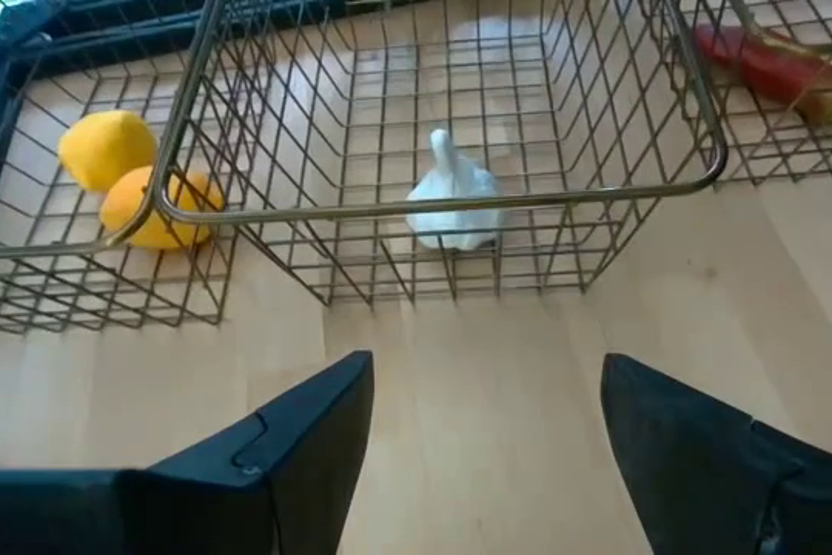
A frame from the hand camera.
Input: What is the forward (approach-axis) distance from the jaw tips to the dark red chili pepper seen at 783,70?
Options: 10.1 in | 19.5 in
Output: 10.1 in
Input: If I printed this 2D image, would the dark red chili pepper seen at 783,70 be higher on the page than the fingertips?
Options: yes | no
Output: yes
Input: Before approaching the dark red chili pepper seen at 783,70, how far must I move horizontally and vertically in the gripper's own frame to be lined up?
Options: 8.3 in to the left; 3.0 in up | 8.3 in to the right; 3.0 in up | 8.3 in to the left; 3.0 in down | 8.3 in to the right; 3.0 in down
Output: 8.3 in to the right; 3.0 in up
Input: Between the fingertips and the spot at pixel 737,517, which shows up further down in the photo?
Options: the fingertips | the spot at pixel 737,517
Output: the spot at pixel 737,517
